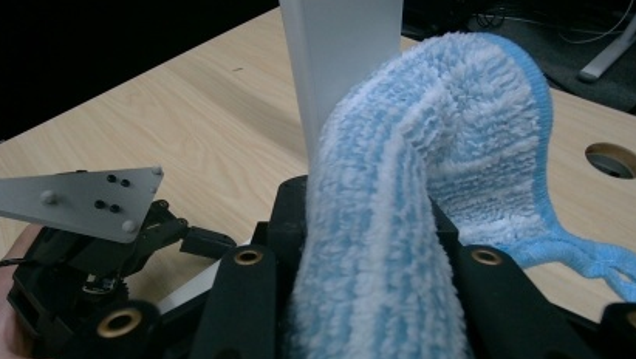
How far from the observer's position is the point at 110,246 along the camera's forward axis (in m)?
0.172

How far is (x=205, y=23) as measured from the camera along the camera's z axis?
2.261 feet

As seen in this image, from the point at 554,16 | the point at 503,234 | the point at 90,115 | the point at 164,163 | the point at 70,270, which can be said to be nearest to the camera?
the point at 503,234

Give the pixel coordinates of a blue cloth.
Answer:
[392, 228]

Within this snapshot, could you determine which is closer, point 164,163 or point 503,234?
point 503,234

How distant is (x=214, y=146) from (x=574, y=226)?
14.24 inches

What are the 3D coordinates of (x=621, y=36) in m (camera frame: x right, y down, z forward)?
(1.337, -0.632, 1.484)

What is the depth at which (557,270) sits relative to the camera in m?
0.264

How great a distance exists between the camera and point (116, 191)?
6.97 inches

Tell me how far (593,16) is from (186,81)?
2092 millimetres

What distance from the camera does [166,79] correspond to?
483mm

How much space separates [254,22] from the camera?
1.904 ft

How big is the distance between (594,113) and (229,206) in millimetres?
415

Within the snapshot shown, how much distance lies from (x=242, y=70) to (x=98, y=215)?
366mm

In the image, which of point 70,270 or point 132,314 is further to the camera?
point 70,270

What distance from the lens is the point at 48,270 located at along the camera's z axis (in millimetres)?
175

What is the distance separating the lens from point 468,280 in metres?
0.066

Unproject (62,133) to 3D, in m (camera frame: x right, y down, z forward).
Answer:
(-0.321, -0.058, 0.419)
